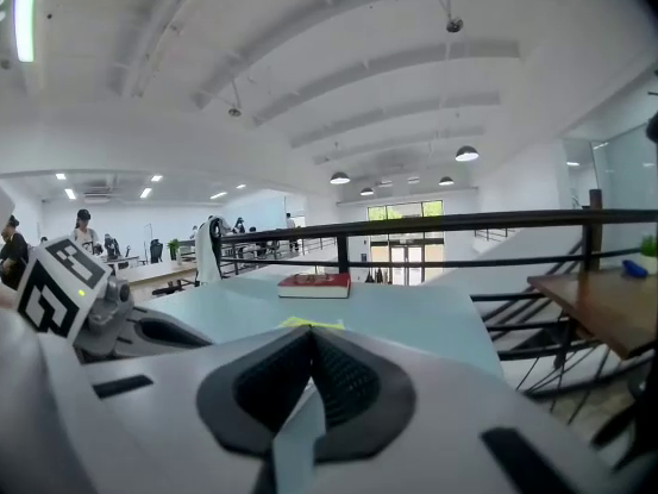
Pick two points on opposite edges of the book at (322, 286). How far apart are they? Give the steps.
True span ≈ 28.7 cm
Edge pixels: (277, 286), (349, 286)
Span in the image = 349 - 277 = 72 px
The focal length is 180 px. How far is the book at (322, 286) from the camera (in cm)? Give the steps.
Depth = focal length * true span / span in the image = 180 * 28.7 / 72 = 71.8 cm
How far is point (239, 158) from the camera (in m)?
3.692
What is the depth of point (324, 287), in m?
0.658
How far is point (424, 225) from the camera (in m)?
0.756
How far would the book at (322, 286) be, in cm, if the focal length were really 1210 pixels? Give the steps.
Depth = focal length * true span / span in the image = 1210 * 28.7 / 72 = 482.3 cm
